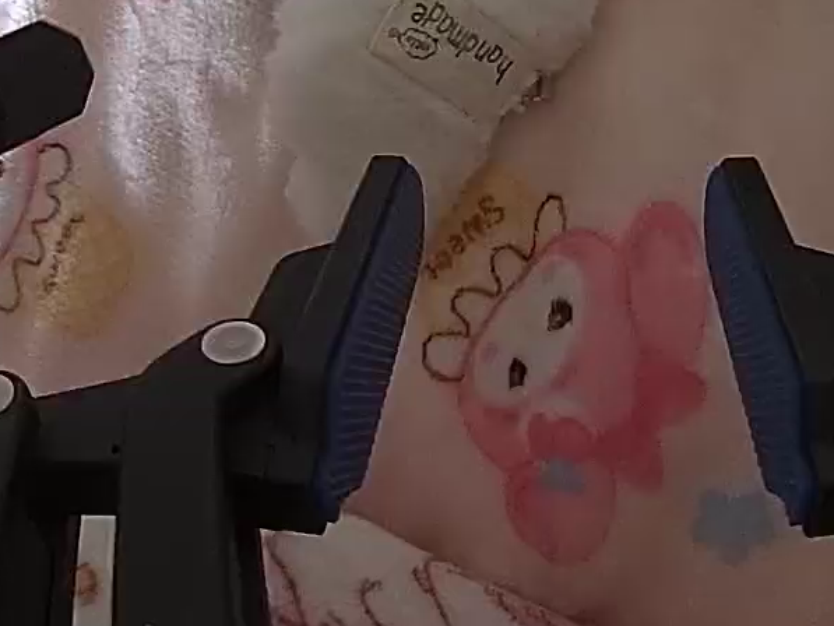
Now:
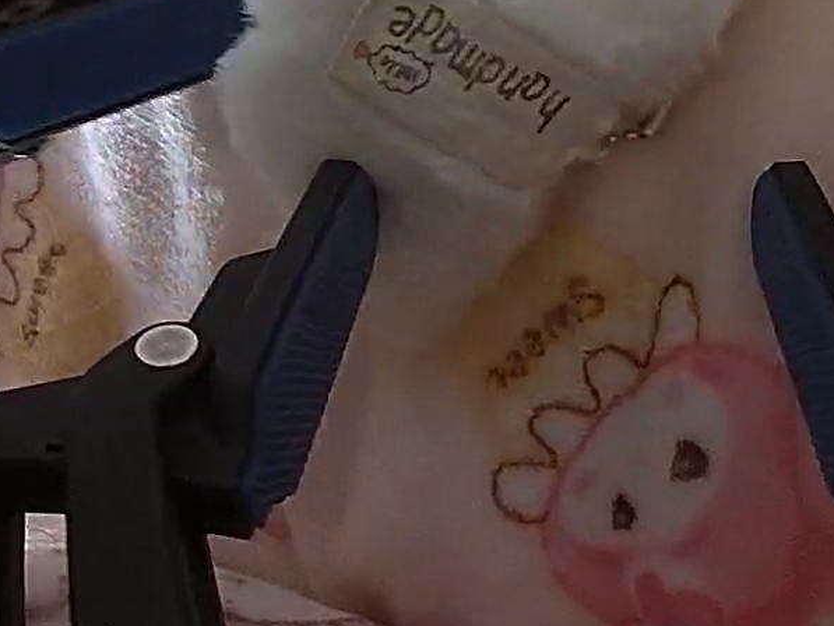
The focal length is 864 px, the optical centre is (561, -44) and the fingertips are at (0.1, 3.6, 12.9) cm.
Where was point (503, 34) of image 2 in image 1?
[477, 19]
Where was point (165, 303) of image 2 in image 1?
[179, 251]
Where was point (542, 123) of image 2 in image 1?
[497, 79]
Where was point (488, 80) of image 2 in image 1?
[468, 49]
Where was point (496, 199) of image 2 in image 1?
[468, 131]
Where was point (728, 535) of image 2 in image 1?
[589, 367]
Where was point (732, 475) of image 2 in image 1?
[589, 320]
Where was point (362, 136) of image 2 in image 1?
[390, 91]
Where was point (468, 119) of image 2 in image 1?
[456, 75]
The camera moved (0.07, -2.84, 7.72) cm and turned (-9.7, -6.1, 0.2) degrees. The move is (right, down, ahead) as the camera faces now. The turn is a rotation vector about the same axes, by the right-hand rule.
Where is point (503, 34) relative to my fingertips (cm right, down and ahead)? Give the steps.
Same point in image 1: (477, 19)
Lens distortion: small
Corrected for the turn = (477, 19) rotated by (9.7, 6.1, -0.2) degrees = (569, -128)
Parallax in y = -128 - 34 = -162 px
Pixels from centre = -128 - (-44) = -84 px
Depth = (focal length * move down - pixels from centre * move ahead) / parallax = (864 * (-2.84) - (-84) * 7.72) / (-162) = (-2453.76 - (-648.48)) / (-162) = -1805.28 / (-162) = 11.1 cm
Right of the camera = (x - centre x) * depth / focal length = (503 - 561) * 11.1 / 864 = -0.7 cm
Down from the camera = (y - centre y) * depth / focal length = (34 - (-44)) * 11.1 / 864 = 1.0 cm
From the fingertips = (right, down, depth) - fingertips = (-0.7, 1.0, 11.1) - (0.1, 3.6, 12.9) = (-0.8, -2.6, -1.8) cm
Would the fingertips close on that exact spot? no
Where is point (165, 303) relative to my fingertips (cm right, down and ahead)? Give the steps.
Same point in image 1: (179, 251)
Lens distortion: significant, but it mostly cancels in the depth
Corrected for the turn = (179, 251) rotated by (9.7, 6.1, -0.2) degrees = (298, 88)
Parallax in y = 88 - 303 = -215 px
Pixels from centre = 88 - (-44) = 132 px
Depth = (focal length * move down - pixels from centre * move ahead) / parallax = (864 * (-2.84) - 132 * 7.72) / (-215) = (-2453.76 - 1019.04) / (-215) = -3472.8 / (-215) = 16.2 cm
Right of the camera ≈ -8.6 cm
Down from the camera ≈ 7.5 cm
From the fingertips = (right, down, depth) - fingertips = (-8.6, 7.5, 16.2) - (0.1, 3.6, 12.9) = (-8.7, 3.9, 3.3) cm
Would the fingertips close on that exact spot? no
